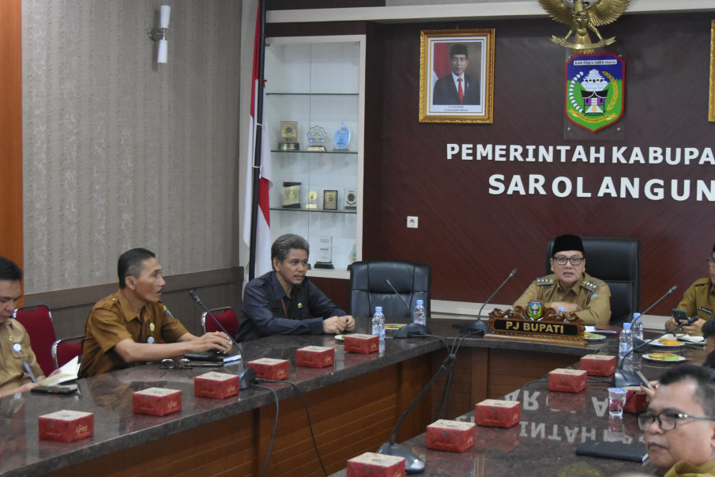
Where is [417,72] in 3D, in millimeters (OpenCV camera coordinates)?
(411, -1135, 6288)

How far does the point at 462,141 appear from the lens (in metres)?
6.19

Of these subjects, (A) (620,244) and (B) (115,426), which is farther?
(A) (620,244)

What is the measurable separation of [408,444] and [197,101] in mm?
4118

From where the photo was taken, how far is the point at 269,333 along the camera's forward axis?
426 cm

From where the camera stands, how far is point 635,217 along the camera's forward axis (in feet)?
19.0

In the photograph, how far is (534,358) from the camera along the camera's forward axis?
420 centimetres

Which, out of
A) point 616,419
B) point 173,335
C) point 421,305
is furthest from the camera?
point 421,305

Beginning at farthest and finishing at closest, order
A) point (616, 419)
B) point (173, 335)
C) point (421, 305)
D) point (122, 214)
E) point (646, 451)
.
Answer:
point (122, 214)
point (421, 305)
point (173, 335)
point (616, 419)
point (646, 451)

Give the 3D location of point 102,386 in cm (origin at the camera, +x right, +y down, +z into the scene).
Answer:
(-85, 49, 313)

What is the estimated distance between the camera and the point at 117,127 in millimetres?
5600

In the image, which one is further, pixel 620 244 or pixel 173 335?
pixel 620 244

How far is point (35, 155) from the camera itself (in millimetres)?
5054

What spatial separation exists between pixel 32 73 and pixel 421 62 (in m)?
2.50

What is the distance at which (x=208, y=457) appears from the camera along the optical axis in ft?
9.67

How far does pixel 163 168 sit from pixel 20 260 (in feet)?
4.47

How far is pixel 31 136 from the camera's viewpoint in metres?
5.03

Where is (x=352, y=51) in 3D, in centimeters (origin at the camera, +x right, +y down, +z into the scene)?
(-3, -128, 628)

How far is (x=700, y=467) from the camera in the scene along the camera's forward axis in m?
1.92

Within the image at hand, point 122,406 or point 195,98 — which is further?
point 195,98

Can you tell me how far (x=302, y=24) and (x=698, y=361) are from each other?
3680mm

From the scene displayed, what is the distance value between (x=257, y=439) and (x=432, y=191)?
343 cm

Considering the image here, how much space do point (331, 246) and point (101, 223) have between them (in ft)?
5.32
